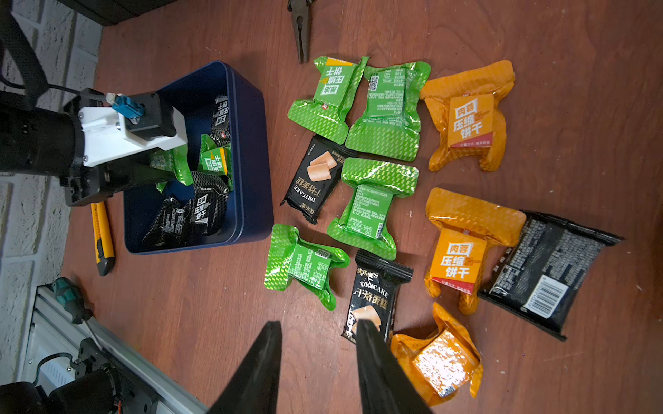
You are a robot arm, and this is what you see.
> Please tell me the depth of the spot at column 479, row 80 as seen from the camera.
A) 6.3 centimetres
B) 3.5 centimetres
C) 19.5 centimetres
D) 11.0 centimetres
C
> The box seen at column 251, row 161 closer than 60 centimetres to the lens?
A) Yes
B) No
A
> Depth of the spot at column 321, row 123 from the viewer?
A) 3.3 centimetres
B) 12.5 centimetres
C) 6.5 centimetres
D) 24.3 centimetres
D
